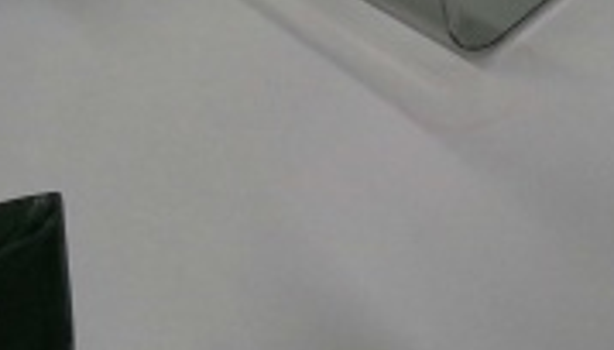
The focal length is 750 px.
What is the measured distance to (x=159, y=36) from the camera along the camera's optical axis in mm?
261

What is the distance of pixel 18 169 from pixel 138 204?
0.052 metres

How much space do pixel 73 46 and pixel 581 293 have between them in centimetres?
19.9

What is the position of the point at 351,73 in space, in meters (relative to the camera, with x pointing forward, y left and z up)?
(0.219, -0.013, 0.030)

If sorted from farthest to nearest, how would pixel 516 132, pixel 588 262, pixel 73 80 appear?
pixel 73 80 → pixel 516 132 → pixel 588 262

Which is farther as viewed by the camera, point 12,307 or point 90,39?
point 90,39

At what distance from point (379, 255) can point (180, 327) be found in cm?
5.1

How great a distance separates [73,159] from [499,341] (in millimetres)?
144

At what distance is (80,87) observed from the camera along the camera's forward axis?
257 millimetres

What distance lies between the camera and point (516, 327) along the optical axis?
0.155 meters

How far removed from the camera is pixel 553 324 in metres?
0.153

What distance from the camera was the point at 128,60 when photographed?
0.848 ft

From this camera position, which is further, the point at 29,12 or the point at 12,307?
the point at 29,12

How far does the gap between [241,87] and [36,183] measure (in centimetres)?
7.0

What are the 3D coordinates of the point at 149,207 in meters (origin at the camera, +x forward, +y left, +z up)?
(0.212, 0.044, -0.009)

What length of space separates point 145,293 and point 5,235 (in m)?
0.117

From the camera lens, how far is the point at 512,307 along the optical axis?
0.158 metres

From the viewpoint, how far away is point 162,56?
253 mm

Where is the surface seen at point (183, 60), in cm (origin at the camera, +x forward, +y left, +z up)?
(24.9, 4.0, 3.8)

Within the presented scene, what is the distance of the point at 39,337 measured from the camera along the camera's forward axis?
84 millimetres

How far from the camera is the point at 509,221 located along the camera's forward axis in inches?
6.75

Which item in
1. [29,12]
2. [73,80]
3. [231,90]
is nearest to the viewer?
[231,90]
